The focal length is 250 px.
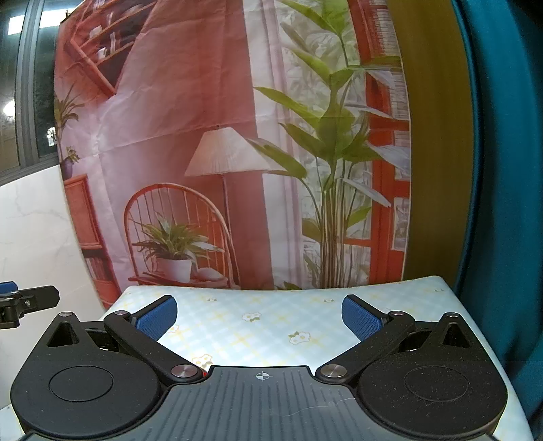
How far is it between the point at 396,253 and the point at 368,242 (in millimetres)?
93

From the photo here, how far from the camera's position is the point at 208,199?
2.324 ft

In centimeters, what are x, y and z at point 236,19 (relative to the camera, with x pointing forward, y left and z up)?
(49.3, 6.4, 58.1)

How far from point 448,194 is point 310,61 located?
1.734 ft

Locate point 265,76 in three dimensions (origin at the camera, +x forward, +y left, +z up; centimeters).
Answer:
(54.6, -1.3, 40.2)

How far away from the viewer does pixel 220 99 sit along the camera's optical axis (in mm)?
591

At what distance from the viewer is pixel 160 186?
724 millimetres

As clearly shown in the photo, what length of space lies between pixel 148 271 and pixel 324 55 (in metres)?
0.892

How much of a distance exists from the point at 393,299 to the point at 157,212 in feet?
2.383

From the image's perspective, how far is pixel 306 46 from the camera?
1.624ft

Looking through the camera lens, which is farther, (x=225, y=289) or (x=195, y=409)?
(x=225, y=289)

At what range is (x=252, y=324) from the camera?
56.1 centimetres

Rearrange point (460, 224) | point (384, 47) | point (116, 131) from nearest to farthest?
point (384, 47) → point (460, 224) → point (116, 131)

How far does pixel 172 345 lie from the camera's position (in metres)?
0.511

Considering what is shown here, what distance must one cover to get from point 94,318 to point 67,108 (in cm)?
103.3

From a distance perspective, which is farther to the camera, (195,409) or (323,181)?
(323,181)

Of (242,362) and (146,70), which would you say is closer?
(242,362)

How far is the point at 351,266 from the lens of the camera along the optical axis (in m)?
0.681

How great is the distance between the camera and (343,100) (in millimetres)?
529

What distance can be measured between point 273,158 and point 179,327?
0.483 meters

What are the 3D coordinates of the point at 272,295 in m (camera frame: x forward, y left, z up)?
(0.666, -0.032, -0.156)

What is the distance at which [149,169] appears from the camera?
28.02 inches

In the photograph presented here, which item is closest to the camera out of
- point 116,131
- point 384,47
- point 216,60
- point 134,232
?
point 384,47
